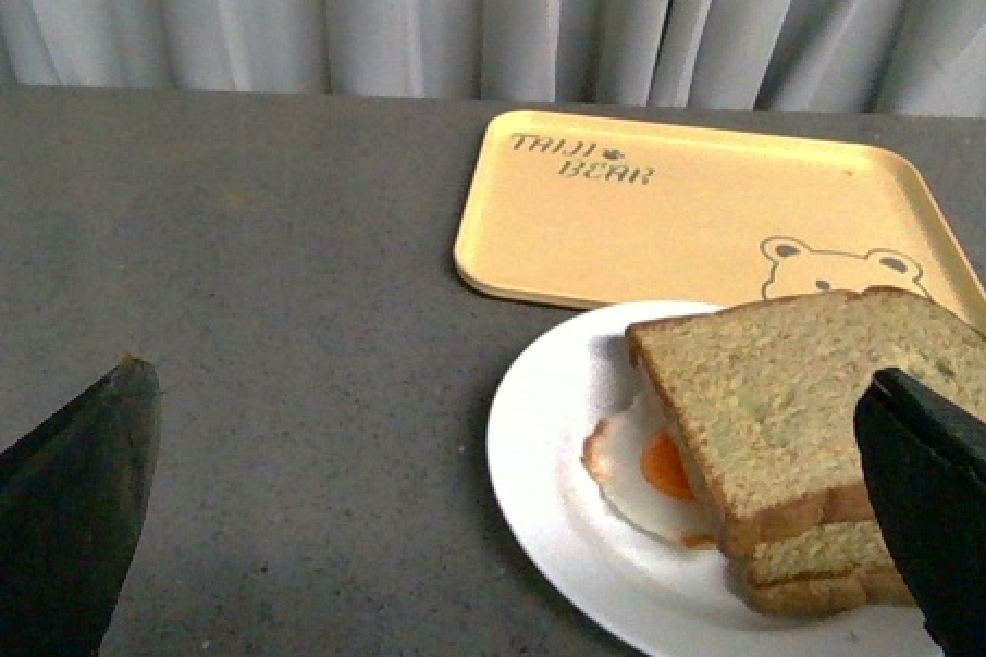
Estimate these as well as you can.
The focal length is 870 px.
> Say whether the fried egg at pixel (643, 468) is less than 29 inches from the pincer tips. Return a boolean.
true
> Say whether the white plate at pixel (567, 510) is less than 20 inches from the pincer tips. Return a boolean.
true
